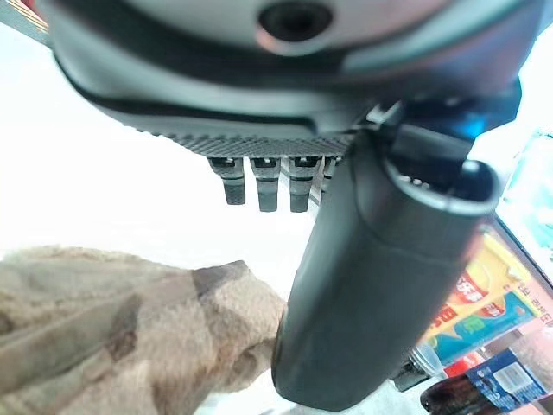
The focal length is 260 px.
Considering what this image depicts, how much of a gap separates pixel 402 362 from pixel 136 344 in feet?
0.24

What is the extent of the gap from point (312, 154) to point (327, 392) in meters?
0.07

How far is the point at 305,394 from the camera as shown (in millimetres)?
79

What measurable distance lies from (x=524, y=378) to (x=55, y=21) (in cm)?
45.5

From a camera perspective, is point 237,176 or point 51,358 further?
point 237,176

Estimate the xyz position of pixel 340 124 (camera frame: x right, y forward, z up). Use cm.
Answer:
(1.2, 5.8, 2.1)

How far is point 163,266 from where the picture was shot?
10.1 cm

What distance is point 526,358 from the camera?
31.0 cm

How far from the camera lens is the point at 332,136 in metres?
0.06

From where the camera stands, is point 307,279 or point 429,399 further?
point 429,399

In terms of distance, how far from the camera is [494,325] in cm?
36.8

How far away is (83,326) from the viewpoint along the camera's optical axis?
2.66 inches

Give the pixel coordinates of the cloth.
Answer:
[130, 332]

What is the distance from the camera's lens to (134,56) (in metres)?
0.04

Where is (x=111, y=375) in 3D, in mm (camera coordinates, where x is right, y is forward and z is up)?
(-45, 68, -40)

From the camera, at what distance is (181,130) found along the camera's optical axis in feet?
0.21

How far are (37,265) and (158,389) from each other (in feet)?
0.16

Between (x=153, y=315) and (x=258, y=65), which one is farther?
(x=153, y=315)
